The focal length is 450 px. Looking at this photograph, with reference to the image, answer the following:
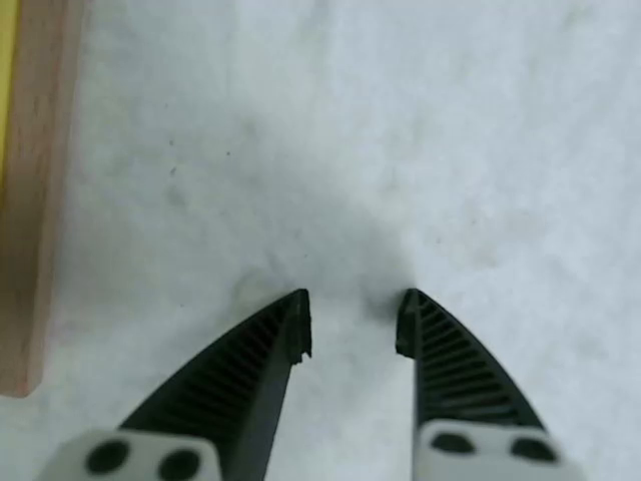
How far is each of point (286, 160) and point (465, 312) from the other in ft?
0.218

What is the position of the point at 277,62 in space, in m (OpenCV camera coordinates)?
(-0.012, -0.043, 0.109)

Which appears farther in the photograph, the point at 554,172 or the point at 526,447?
the point at 554,172

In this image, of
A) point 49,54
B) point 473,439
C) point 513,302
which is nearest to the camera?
point 473,439

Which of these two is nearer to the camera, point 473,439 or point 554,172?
point 473,439

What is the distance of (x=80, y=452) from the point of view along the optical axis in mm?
70

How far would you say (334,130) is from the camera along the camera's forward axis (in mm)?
114

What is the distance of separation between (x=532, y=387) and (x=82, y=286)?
0.134m

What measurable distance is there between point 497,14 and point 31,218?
4.71 inches

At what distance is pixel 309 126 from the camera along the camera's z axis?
11.4 centimetres

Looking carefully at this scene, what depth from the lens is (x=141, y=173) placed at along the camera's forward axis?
0.116 m

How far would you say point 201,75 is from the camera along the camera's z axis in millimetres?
110

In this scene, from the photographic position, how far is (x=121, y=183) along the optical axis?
11.6 cm

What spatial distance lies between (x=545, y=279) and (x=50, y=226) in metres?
0.131

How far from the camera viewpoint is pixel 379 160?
0.117 metres

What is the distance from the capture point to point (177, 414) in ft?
0.273

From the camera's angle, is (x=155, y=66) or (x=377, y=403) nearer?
(x=155, y=66)

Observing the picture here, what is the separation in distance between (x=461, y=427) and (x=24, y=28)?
11.4 centimetres

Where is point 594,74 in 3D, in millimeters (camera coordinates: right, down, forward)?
(66, -41, 112)

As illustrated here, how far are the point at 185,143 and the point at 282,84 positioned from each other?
2.9 cm

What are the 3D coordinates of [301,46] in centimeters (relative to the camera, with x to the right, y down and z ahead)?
(-0.6, -4.7, 10.9)

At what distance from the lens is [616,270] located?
12.8 centimetres

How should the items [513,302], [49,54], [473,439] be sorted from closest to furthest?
[473,439], [49,54], [513,302]
